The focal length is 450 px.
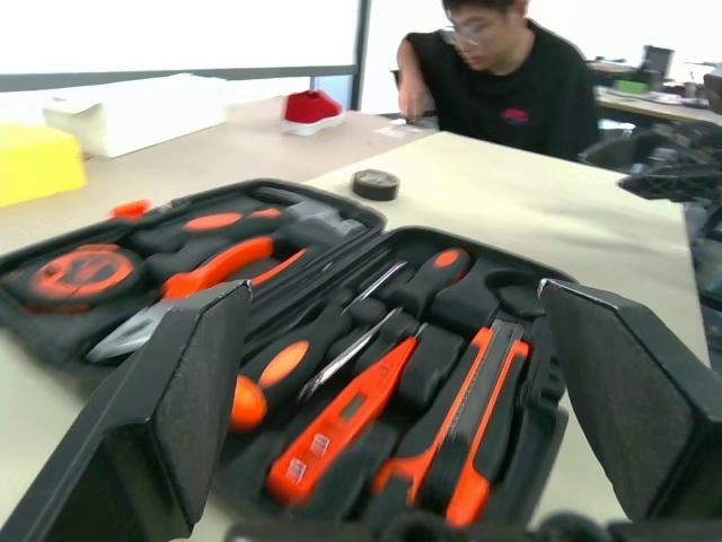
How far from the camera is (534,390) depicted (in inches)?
7.86

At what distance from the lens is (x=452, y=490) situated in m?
0.16

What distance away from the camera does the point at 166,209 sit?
12.85 inches

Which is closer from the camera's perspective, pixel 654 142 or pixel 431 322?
pixel 431 322

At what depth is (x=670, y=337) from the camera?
0.07 metres

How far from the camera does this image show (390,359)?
21.6cm

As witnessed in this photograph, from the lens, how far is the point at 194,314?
0.246 ft

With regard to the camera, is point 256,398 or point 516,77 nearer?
point 256,398

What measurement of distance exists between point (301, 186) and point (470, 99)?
0.69 meters

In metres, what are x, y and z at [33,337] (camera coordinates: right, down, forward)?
(-0.145, 0.028, 0.196)

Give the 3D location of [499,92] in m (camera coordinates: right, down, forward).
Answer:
(0.291, -0.380, 0.915)

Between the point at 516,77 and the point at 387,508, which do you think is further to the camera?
the point at 516,77

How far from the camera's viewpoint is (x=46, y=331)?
0.670 ft

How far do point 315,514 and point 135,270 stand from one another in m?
0.17

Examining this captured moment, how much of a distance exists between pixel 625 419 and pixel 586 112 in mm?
987

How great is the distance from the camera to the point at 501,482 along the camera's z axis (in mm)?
163

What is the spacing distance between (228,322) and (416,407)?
13.9cm

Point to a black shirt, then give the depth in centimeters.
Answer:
(509, 79), 90.1 centimeters
